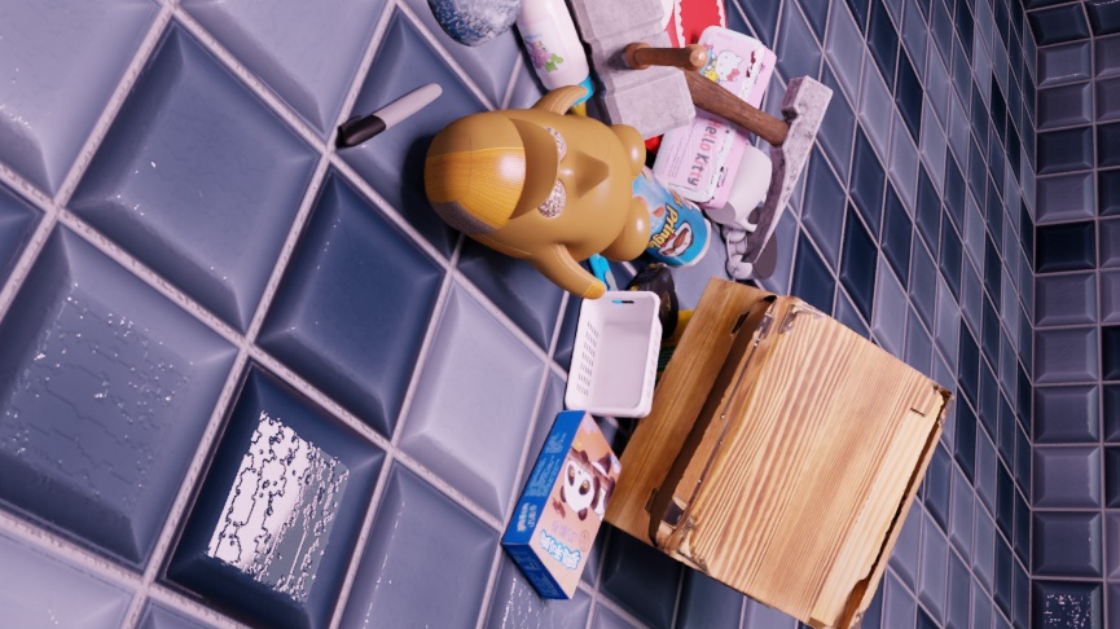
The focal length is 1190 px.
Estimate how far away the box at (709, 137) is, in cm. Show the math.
Edges: (743, 34), (685, 200)
Physical size across the line of sight ≈ 20.0 cm
Size in the image = sqrt((743 - 685)^2 + (200 - 34)^2) = 176 px
Distance from the camera = focal length * physical size / size in the image = 1190 * 20.0 / 176 = 135.2 cm
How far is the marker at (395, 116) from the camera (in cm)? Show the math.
Edges: (336, 142), (442, 89)
Physical size across the line of sight ≈ 9.6 cm
Size in the image = sqrt((442 - 336)^2 + (142 - 89)^2) = 119 px
Distance from the camera = focal length * physical size / size in the image = 1190 * 9.6 / 119 = 96.0 cm
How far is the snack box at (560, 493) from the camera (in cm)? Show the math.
Edges: (594, 420), (530, 584)
Physical size across the line of sight ≈ 16.3 cm
Size in the image = sqrt((594 - 530)^2 + (584 - 420)^2) = 176 px
Distance from the camera = focal length * physical size / size in the image = 1190 * 16.3 / 176 = 110.2 cm
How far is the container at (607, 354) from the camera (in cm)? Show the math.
Edges: (627, 291), (605, 416)
Physical size across the line of sight ≈ 12.6 cm
Size in the image = sqrt((627 - 605)^2 + (416 - 291)^2) = 127 px
Distance from the camera = focal length * physical size / size in the image = 1190 * 12.6 / 127 = 118.1 cm
